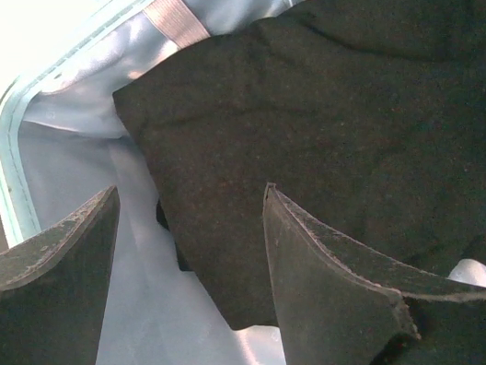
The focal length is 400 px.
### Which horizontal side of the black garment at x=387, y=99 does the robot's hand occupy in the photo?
Left

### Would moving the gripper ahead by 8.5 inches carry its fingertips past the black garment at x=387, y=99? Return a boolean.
True

